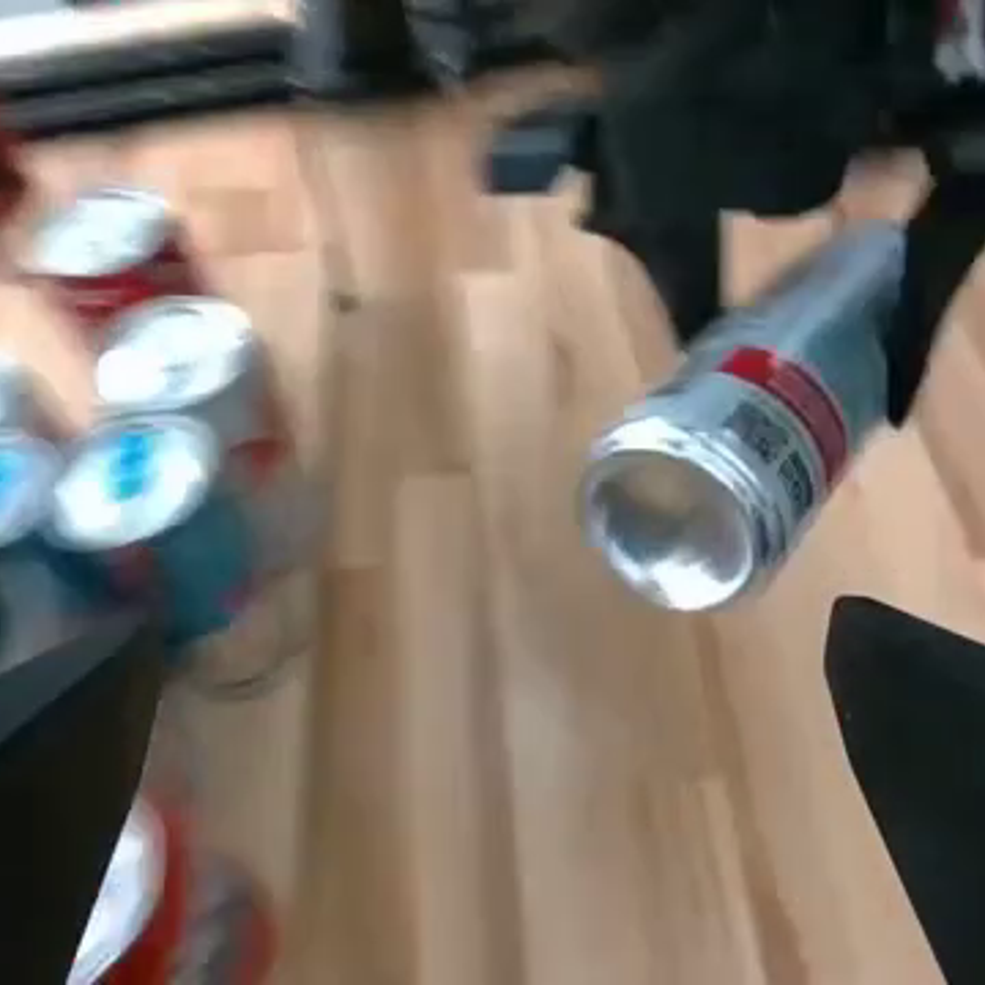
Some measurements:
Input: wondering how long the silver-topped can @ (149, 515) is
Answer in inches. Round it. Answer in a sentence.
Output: At full length, the silver-topped can @ (149, 515) measures close to 3 in.
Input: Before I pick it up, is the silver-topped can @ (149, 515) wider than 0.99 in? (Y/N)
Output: Y.
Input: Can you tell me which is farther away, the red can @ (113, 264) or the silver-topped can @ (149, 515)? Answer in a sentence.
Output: Between the red can @ (113, 264) and the silver-topped can @ (149, 515), the greater distance from the camera belongs to the red can.
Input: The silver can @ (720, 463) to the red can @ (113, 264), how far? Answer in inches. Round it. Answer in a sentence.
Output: The 3D distance between the silver can @ (720, 463) and the red can @ (113, 264) comes to 10 in.
